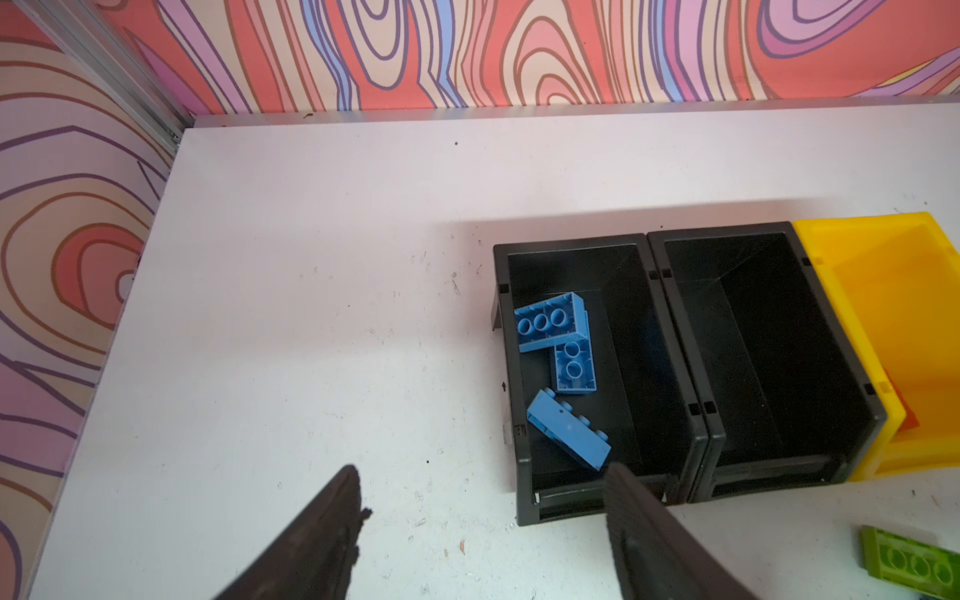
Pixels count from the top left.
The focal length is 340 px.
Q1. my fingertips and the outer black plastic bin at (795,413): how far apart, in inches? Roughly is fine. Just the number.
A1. 12

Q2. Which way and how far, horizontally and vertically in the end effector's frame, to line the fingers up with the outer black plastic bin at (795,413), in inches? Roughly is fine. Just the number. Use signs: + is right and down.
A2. 10, 4

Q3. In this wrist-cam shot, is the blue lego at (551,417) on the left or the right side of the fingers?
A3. right

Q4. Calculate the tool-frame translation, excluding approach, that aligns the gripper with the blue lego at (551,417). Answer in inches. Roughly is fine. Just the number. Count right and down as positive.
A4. 2, 4

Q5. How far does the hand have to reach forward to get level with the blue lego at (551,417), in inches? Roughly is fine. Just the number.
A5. 5

